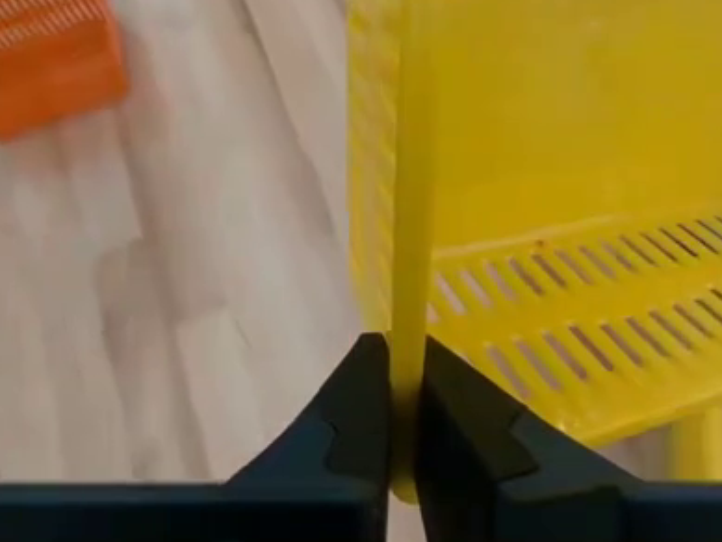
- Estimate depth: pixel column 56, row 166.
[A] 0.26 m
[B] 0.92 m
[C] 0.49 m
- C
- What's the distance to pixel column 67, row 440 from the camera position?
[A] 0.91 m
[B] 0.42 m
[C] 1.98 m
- B
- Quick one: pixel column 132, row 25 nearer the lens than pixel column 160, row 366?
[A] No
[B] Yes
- A
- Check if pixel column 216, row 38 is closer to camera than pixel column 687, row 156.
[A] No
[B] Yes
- A
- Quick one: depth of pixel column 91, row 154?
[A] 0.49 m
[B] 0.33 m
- A
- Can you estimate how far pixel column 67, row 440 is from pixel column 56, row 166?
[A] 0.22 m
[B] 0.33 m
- A
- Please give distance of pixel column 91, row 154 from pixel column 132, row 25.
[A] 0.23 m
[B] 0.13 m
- B
